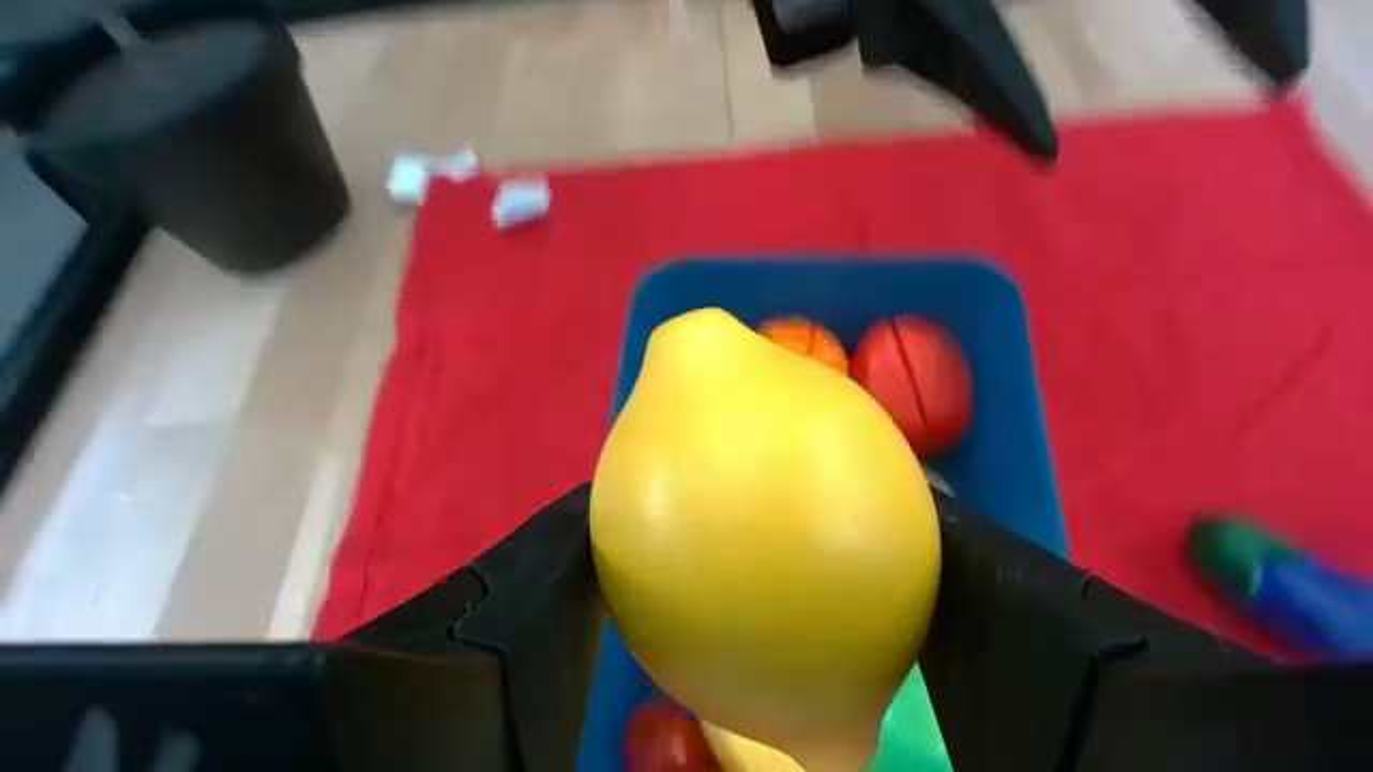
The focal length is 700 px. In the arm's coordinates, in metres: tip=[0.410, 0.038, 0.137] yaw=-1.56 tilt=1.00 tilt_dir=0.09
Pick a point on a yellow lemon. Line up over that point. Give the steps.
Yellow lemon: at (764, 545)
Spot straight below the gripper: (757, 515)
Offset right in the picture ~ 0.002 m
Offset up in the picture ~ -0.018 m
Picture right, in the arm's axes = (cos(yaw), sin(yaw)) = (cos(-1.56), sin(-1.56)) = (0.011, -1.000)
Picture up, in the arm's axes = (-sin(yaw), cos(yaw)) = (1.000, 0.011)
Move = offset right * picture right + offset up * picture up = 0.002 * (0.011, -1.000) + (-0.018) * (1.000, 0.011) = (-0.018, -0.002) m
Target = tip + move = (0.410, 0.038) + (-0.018, -0.002) = (0.392, 0.036) m
Length of the move = sqrt((-0.018)**2 + (-0.002)**2) = 0.018 m
Lined up to begin with (within 0.02 m)? 0.018 < 0.02, so yes
